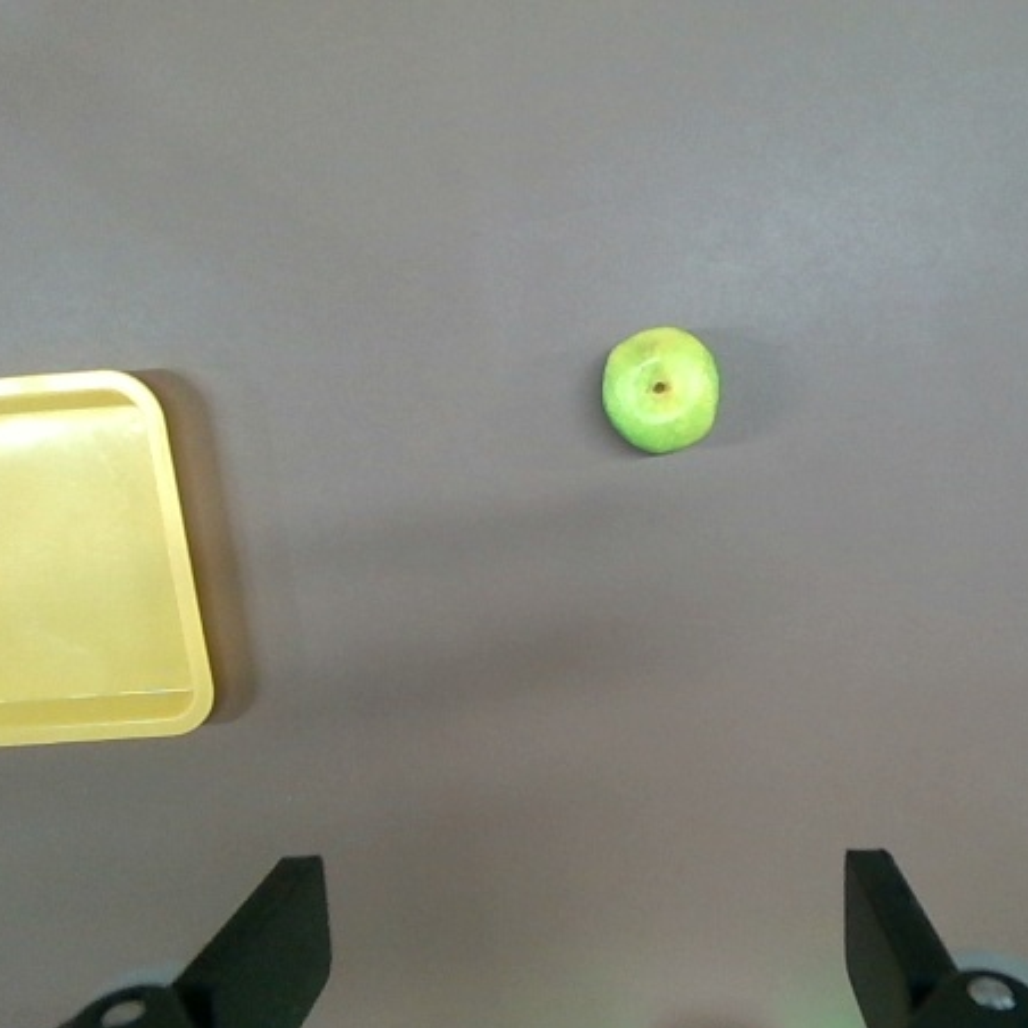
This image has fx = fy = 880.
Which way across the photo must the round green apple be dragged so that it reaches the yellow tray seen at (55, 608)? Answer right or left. Left.
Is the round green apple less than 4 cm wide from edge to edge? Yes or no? No.
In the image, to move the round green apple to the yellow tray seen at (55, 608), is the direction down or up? Down.
